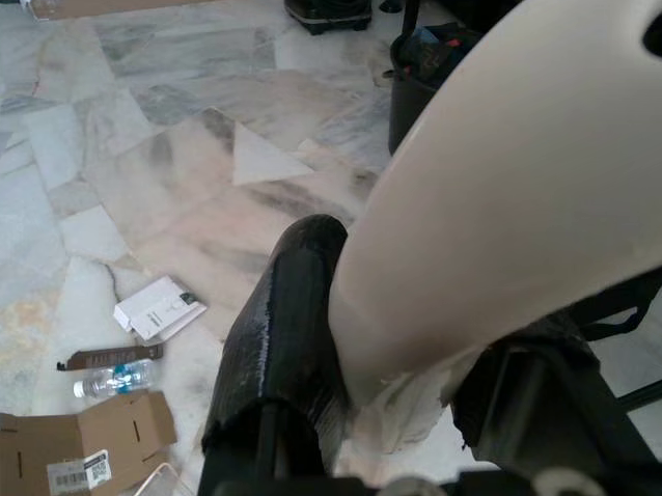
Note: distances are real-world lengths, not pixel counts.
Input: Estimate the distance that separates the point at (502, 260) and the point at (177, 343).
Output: 848 mm
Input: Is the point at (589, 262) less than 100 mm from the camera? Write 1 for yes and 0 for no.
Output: 1
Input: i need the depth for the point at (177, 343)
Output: 830 mm
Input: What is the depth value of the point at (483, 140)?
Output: 67 mm
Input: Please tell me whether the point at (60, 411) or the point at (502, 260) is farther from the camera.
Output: the point at (60, 411)
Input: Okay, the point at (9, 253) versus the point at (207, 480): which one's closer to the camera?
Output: the point at (207, 480)
